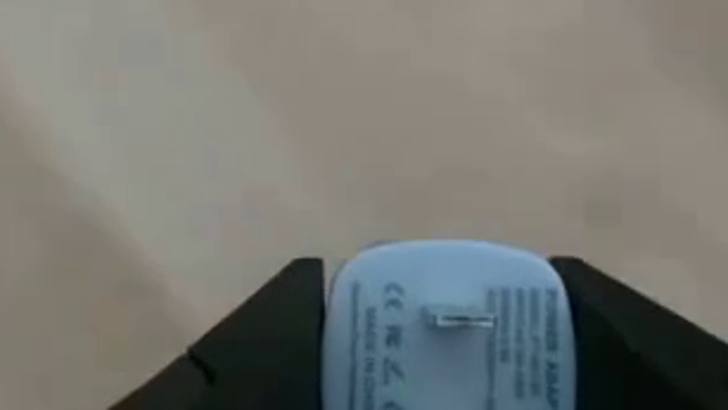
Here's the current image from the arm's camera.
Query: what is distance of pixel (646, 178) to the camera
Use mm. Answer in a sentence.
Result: Pixel (646, 178) sits about 203mm away.
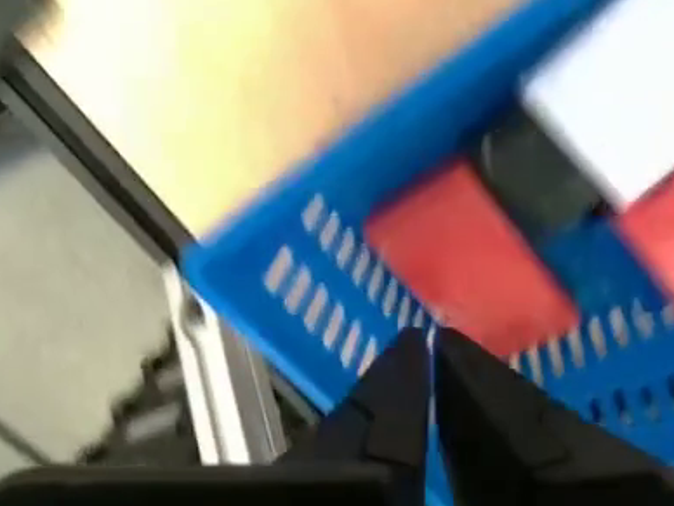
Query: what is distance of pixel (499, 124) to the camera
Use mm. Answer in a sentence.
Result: Pixel (499, 124) sits about 144mm away.
